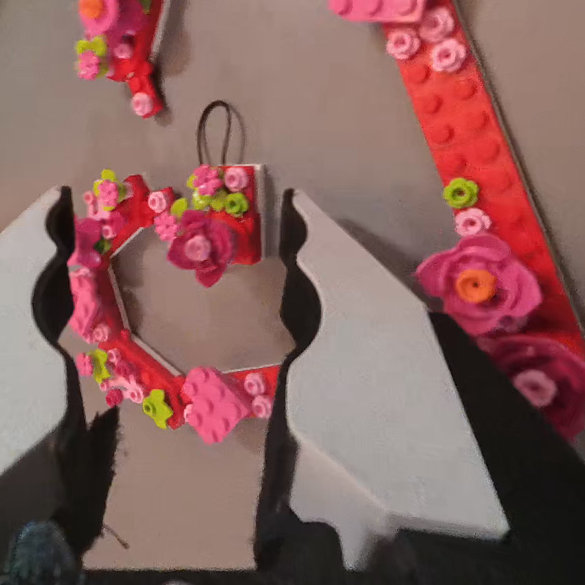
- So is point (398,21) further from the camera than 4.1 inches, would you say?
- yes
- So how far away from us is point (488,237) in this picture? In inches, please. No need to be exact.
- 5 inches
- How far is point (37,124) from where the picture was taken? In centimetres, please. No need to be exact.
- 21 centimetres
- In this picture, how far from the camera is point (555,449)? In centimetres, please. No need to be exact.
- 8 centimetres
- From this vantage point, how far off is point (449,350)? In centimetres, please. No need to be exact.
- 9 centimetres
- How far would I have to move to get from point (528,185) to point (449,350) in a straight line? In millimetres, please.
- 72 millimetres
